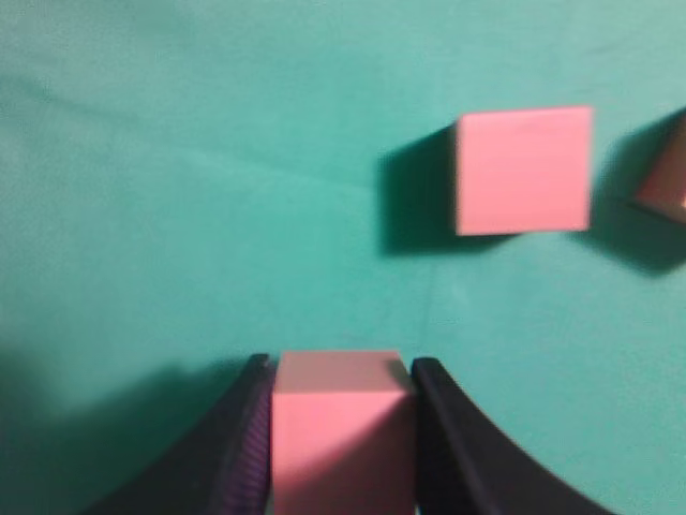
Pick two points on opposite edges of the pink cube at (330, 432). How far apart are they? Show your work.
Real size ~ 2.8 cm
Edge pixels: (272, 432), (414, 432)
Size in the image = 414 - 272 = 142 px
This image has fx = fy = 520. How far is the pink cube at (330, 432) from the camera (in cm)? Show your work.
Distance from the camera = focal length * real size / size in the image = 520 * 2.8 / 142 = 10.3 cm
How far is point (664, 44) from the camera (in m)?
0.150
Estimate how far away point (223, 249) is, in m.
0.174
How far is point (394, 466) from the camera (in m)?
0.106
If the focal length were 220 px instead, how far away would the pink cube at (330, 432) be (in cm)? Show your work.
Distance from the camera = focal length * real size / size in the image = 220 * 2.8 / 142 = 4.3 cm
